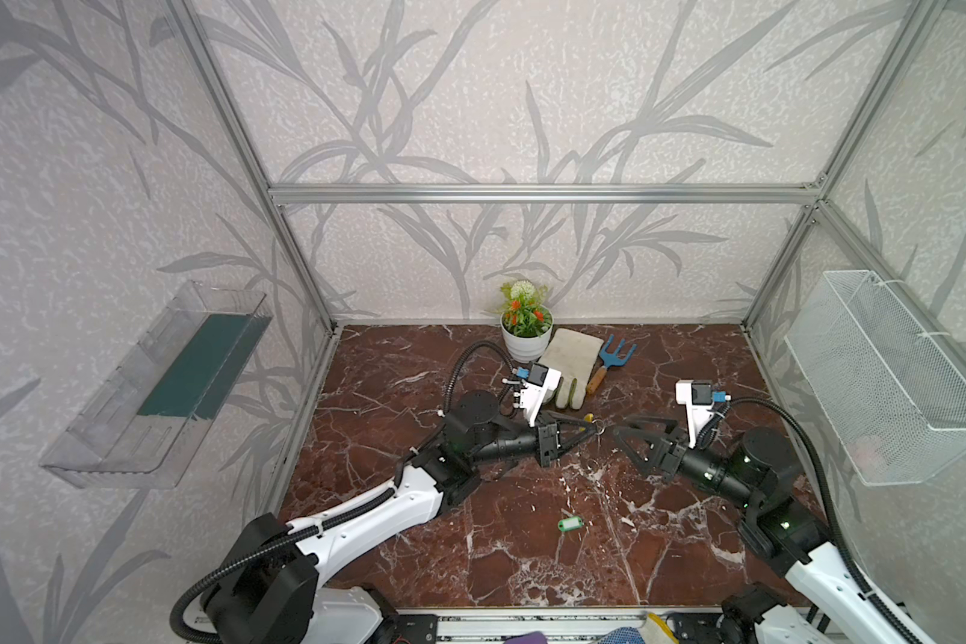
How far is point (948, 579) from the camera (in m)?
0.706
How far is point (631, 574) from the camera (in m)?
0.822
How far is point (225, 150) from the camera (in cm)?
85.7
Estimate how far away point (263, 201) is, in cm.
95.6
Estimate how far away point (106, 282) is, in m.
0.614
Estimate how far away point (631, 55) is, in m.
0.797
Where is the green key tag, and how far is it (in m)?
(567, 524), 0.879 m
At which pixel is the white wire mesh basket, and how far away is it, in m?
(887, 416), 0.797 m
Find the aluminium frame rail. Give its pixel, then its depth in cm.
(278, 192), 95.9 cm
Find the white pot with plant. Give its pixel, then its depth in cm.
(527, 319), 102.8 cm
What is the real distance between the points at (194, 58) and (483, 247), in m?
0.626
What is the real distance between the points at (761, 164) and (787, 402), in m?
0.579
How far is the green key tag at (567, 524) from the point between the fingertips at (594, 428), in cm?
29.1
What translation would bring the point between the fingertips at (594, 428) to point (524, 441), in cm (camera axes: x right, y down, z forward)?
-10.9, 1.2, -4.6
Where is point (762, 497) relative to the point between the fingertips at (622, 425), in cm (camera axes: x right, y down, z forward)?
14.0, 6.7, -14.1
